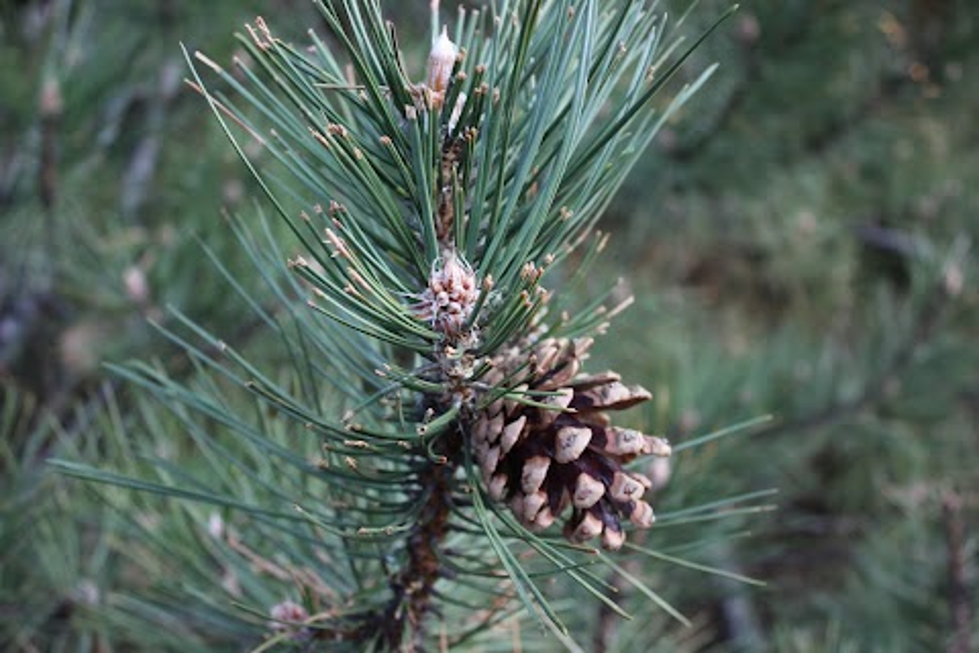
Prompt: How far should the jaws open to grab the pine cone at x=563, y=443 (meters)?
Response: 0.047 m

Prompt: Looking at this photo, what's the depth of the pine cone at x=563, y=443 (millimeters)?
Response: 344 mm

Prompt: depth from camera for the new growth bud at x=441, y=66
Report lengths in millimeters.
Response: 346 mm

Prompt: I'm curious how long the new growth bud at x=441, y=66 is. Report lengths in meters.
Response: 0.019 m

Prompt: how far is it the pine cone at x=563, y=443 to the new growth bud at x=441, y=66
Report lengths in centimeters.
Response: 9.9 cm

